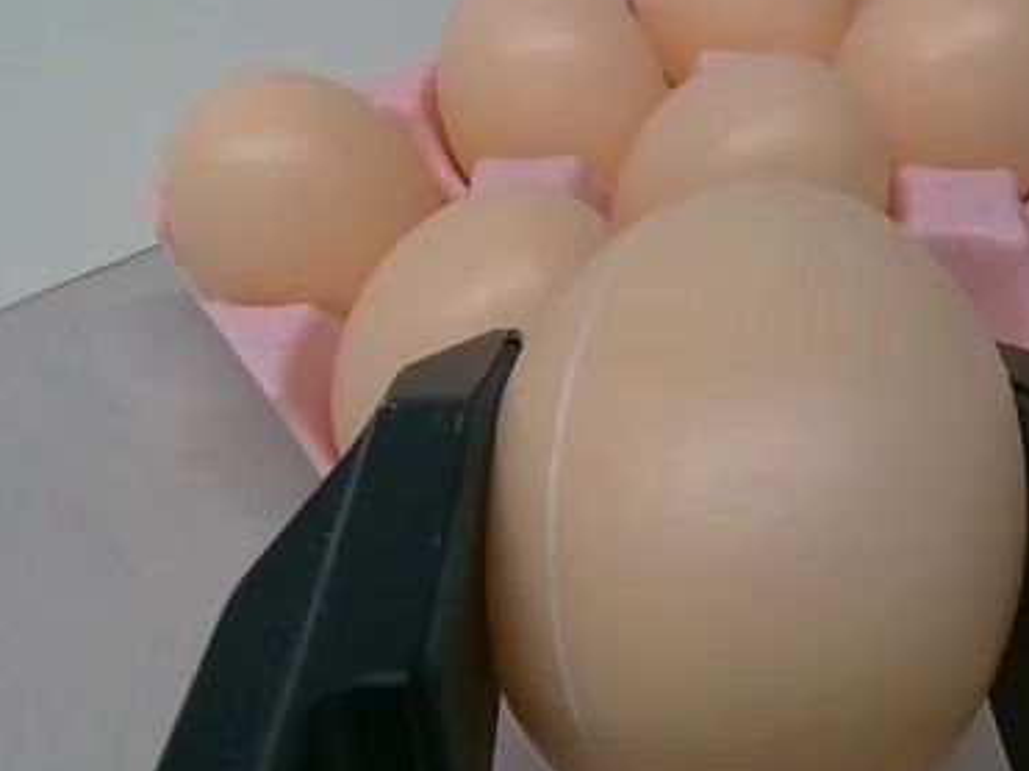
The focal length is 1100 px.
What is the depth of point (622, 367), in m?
0.075
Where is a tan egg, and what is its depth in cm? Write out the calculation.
Location: (295, 184)
Edges: (201, 292), (364, 100)
Apparent size = sqrt((364 - 201)^2 + (292 - 100)^2) = 252 px
Physical size: about 4.1 cm
Depth = focal length * physical size / apparent size = 1100 * 4.1 / 252 = 17.9 cm
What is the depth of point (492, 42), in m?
0.193
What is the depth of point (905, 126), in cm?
18.0
